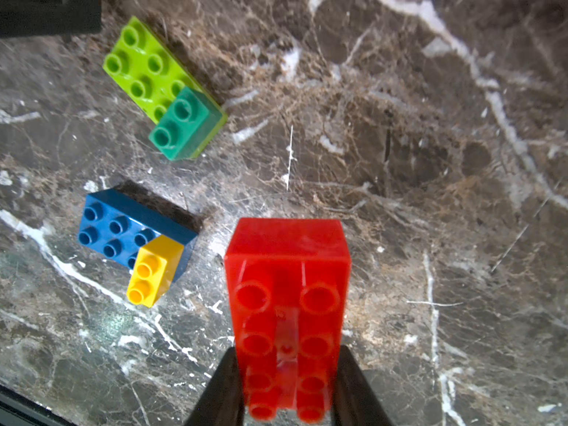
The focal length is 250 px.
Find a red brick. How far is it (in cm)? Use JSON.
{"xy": [287, 267], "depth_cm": 6.3}
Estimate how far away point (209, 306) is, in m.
0.183
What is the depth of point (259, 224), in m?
0.073
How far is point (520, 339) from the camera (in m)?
0.168
